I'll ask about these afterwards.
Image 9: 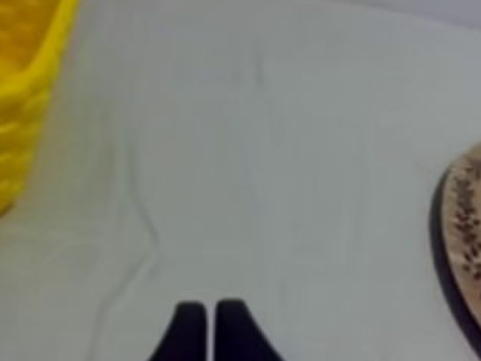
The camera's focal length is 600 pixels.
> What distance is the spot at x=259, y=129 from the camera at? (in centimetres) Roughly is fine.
47 cm
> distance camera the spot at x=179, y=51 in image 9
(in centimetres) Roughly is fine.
54 cm
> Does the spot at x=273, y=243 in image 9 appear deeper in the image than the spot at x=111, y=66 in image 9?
No
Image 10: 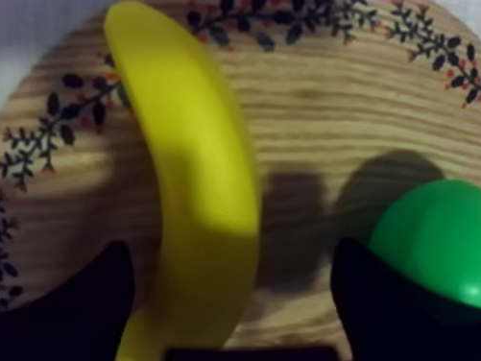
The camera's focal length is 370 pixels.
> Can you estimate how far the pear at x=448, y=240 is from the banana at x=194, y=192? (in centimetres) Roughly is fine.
9 cm
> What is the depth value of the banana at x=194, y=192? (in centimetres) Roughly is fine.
11 cm
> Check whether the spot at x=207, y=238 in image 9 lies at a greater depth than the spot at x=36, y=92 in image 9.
Yes
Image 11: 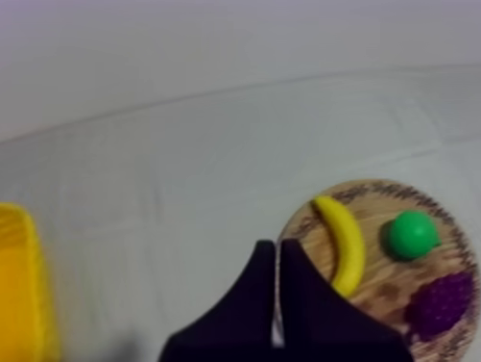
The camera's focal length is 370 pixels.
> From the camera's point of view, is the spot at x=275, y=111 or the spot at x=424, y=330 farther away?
The spot at x=275, y=111
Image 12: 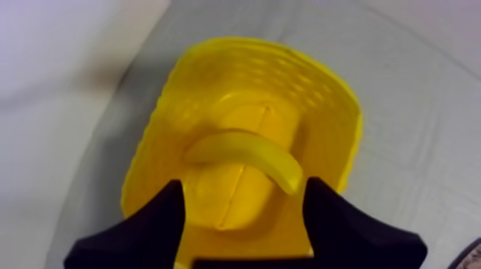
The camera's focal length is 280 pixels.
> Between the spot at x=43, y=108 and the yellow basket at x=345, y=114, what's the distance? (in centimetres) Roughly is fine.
34 cm
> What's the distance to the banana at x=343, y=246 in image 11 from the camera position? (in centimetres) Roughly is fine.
49 cm
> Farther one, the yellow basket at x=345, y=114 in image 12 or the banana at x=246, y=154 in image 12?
The banana
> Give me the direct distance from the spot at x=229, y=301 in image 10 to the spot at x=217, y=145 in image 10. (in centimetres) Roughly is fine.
5 cm
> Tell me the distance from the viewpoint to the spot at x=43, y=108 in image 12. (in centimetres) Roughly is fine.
27 cm
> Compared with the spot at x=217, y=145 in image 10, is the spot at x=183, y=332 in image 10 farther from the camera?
Yes
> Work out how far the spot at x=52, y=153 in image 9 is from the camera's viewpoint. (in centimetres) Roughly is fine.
42 cm
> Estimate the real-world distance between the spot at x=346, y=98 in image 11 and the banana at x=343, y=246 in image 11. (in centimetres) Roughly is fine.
32 cm
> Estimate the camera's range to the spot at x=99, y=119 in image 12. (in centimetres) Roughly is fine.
37 cm
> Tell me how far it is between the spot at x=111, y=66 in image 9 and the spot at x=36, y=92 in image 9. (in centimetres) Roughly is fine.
21 cm
